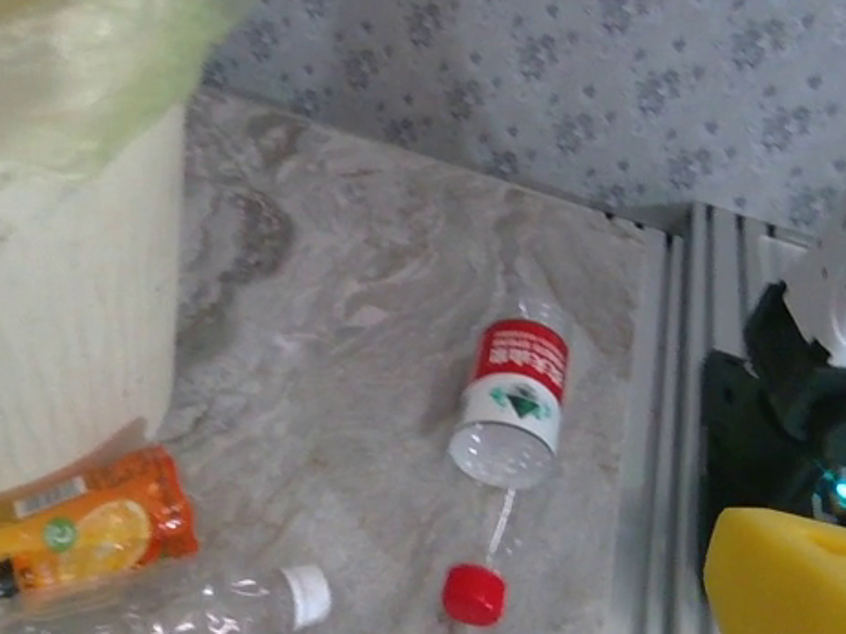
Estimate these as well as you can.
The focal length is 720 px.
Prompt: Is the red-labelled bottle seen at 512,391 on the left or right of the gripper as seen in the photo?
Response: Right.

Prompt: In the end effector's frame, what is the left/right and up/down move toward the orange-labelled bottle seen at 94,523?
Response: Left: 12.3 centimetres, then down: 18.6 centimetres.

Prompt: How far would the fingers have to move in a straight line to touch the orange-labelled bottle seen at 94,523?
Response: About 29.5 centimetres.

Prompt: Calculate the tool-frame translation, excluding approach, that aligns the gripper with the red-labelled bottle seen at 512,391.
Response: Right: 10.1 centimetres, then down: 17.6 centimetres.

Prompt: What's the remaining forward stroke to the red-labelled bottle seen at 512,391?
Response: About 29.5 centimetres.

